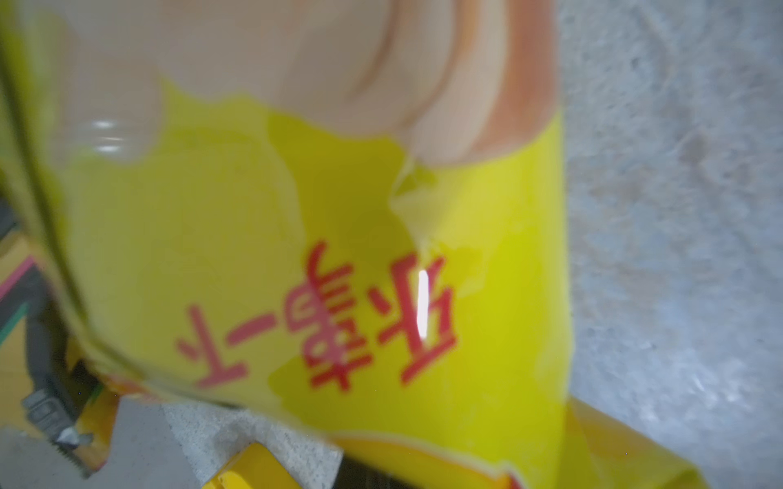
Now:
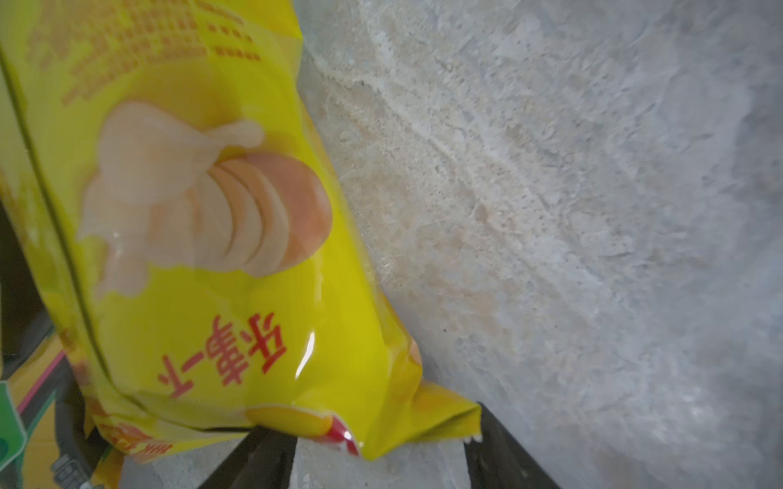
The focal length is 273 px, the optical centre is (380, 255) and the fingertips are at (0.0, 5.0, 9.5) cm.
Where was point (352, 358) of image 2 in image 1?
[535, 364]
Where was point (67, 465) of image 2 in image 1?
[43, 403]
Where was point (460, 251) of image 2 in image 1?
[633, 207]
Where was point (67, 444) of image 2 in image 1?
[43, 377]
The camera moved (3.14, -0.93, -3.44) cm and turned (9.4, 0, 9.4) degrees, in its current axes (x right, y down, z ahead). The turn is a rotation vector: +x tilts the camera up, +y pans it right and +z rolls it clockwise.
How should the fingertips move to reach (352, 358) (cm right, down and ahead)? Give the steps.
Match in image 1: (535, 364)
Lens distortion: small
Without the rotation = (535, 364) rotated by (-9.4, 0, -9.4) degrees = (568, 390)
Shift in x = 568 - 352 = 216 px
Pixels from centre = 568 - 380 = 188 px
Depth = (focal length * move right - pixels from centre * move ahead) / shift = (273 * 3.14 - 188 * (-3.44)) / 216 = (857.22 - (-646.72)) / 216 = 1503.94 / 216 = 7.0 cm
Right of the camera ≈ -0.7 cm
Down from the camera ≈ 2.4 cm
From the fingertips = (right, down, depth) - fingertips = (-0.7, 2.4, 7.0) - (0.0, 5.0, 9.5) = (-0.7, -2.6, -2.5) cm
If I closed now, would that point be between the fingertips? no
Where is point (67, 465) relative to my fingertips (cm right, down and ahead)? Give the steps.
Match in image 1: (43, 403)
Lens distortion: small, but non-square pixels can throw off triangulation
Depth ≈ 9.9 cm
Right of the camera ≈ -11.4 cm
Down from the camera ≈ 7.1 cm
From the fingertips = (right, down, depth) - fingertips = (-11.4, 7.1, 9.9) - (0.0, 5.0, 9.5) = (-11.4, 2.1, 0.4) cm
If I closed now, would that point be between the fingertips? no
